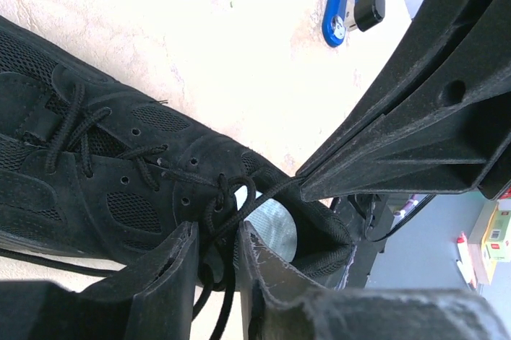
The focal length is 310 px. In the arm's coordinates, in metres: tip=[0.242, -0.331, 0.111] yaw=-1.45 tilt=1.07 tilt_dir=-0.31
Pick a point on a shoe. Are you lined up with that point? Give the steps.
Shoe: pixel (71, 169)
Where the gripper would land if lowered vertically: (218, 228)
Error right in the picture ~ -0.060 m
Error up in the picture ~ 0.026 m
Picture right, in the arm's axes = (cos(yaw), sin(yaw)) = (cos(-1.45), sin(-1.45)) = (0.121, -0.993)
Picture up, in the arm's axes = (-sin(yaw), cos(yaw)) = (0.993, 0.121)
Move = error right * picture right + error up * picture up = -0.060 * (0.121, -0.993) + 0.026 * (0.993, 0.121) = (0.019, 0.063) m
Goal = tip + move = (0.242, -0.331) + (0.019, 0.063) = (0.261, -0.268) m
Distance to move = sqrt(0.019**2 + 0.063**2) = 0.066 m
Lined up (within 0.02 m)? 0.066 >= 0.02, so no
